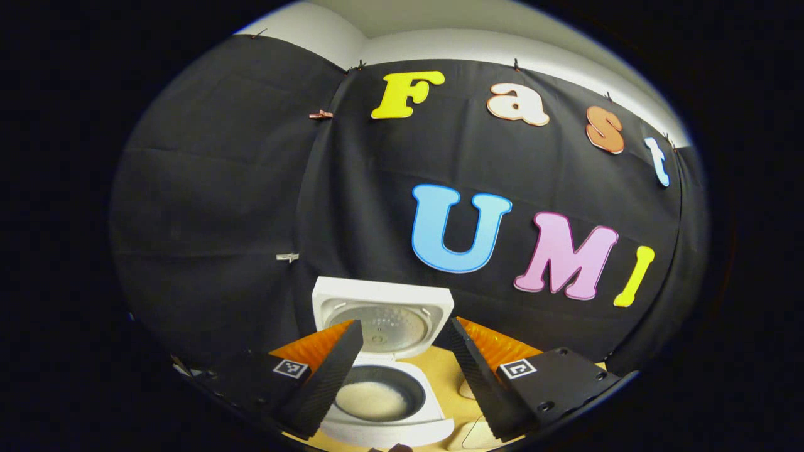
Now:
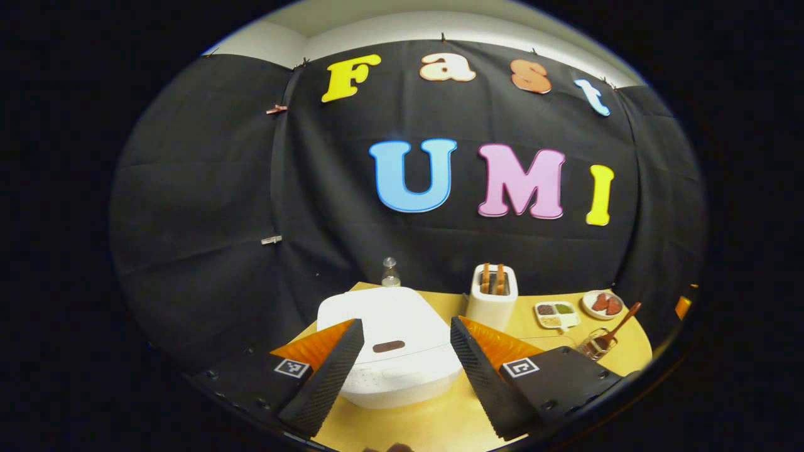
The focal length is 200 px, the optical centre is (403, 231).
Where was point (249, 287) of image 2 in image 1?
[252, 299]
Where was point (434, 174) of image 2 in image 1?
[478, 234]
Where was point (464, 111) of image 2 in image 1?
[529, 164]
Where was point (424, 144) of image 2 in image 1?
[476, 198]
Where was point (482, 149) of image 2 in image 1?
[538, 217]
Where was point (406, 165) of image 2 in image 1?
[450, 218]
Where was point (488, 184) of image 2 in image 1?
[533, 258]
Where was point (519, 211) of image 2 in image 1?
[554, 289]
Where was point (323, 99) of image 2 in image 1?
[372, 115]
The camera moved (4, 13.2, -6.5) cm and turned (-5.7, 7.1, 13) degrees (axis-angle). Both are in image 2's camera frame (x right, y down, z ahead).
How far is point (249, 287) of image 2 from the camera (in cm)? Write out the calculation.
Same point in image 1: (252, 299)
Lens distortion: too large to triangulate
Estimated depth ≈ 65.1 cm
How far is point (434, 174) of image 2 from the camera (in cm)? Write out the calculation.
Same point in image 1: (478, 234)
Lens distortion: too large to triangulate
Estimated depth ≈ 68.1 cm
